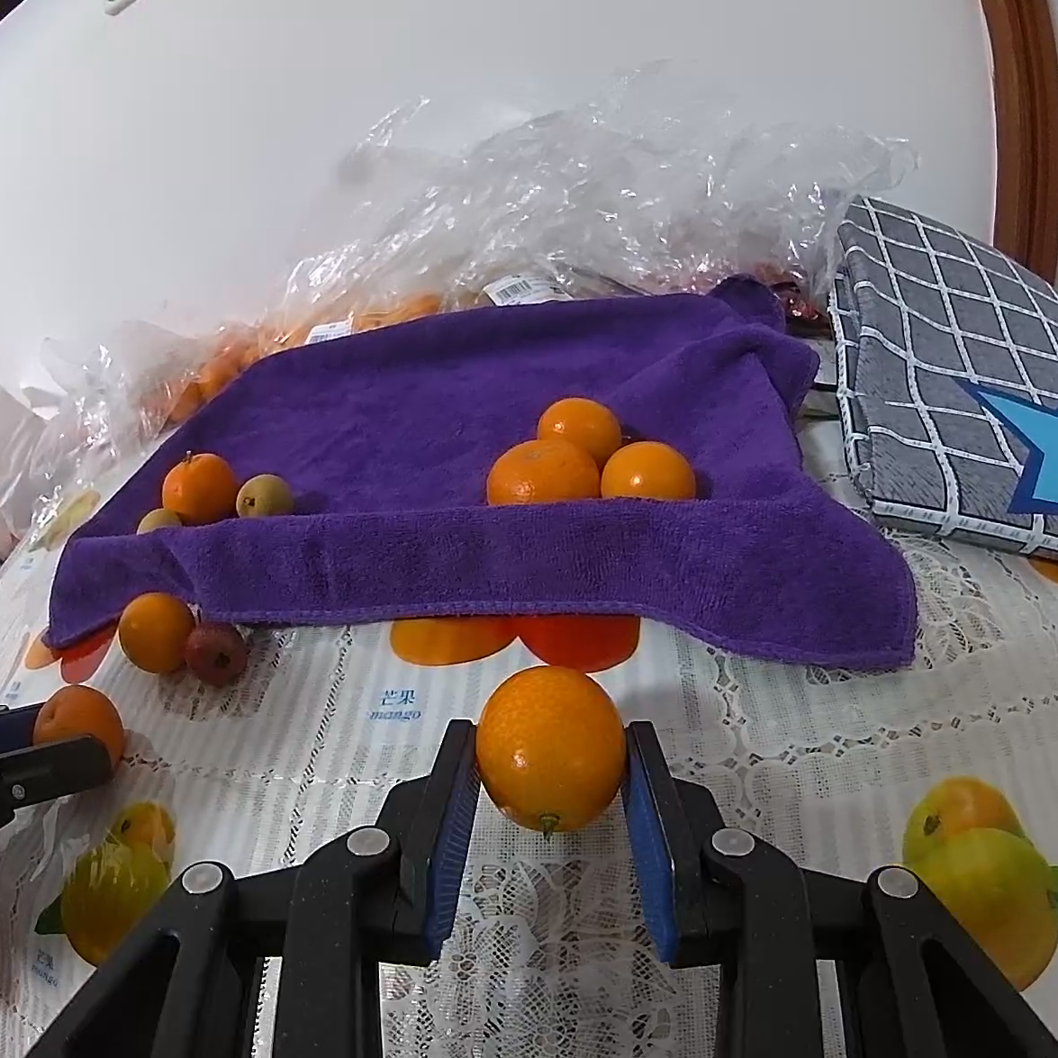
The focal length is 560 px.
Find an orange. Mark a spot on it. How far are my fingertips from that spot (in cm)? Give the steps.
Where the fingertips would meet: at (552, 746), depth ≈ 12.9 cm
Orange: at (551, 732), depth ≈ 10.4 cm
Forward = object depth − fingertip depth = 10.4 − 12.9 = -2.5 cm
Right of the fingertips ≈ -0.1 cm
Down from the fingertips ≈ -1.0 cm
Distance = √(forward² + right² + down²) = √((-2.5)² + (-0.1)² + (-1.0)²) = 2.7 cm
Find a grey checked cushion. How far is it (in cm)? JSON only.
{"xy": [942, 321], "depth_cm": 23.5}
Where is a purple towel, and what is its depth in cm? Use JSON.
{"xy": [386, 428], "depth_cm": 28.7}
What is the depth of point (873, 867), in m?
0.105
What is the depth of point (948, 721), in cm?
12.4
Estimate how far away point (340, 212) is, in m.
0.377
